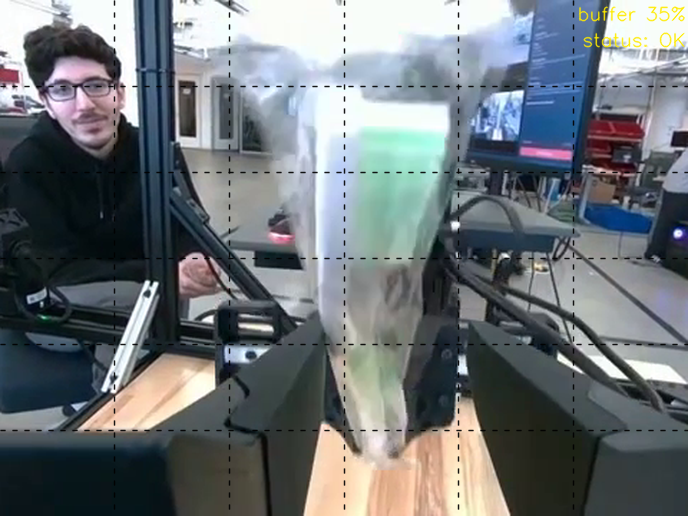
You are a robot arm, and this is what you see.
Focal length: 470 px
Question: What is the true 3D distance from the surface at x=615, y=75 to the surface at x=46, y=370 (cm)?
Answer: about 542.4 cm

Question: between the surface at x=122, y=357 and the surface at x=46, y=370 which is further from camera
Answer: the surface at x=46, y=370

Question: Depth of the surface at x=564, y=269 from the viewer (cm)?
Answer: about 420.3 cm

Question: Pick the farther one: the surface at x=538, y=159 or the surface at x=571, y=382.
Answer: the surface at x=538, y=159

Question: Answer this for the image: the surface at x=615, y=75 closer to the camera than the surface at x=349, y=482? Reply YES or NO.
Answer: NO

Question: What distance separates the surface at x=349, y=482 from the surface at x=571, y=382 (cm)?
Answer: about 43.2 cm

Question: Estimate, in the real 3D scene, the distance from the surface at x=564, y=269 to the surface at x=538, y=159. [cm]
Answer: about 368.9 cm

